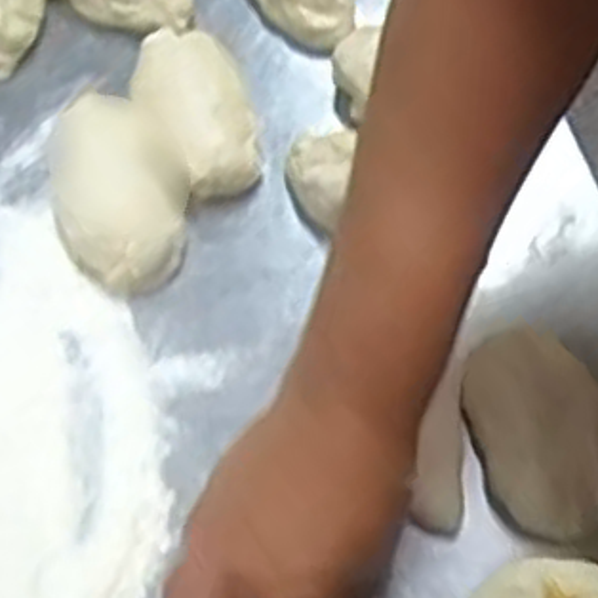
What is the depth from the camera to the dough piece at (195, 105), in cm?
59.4
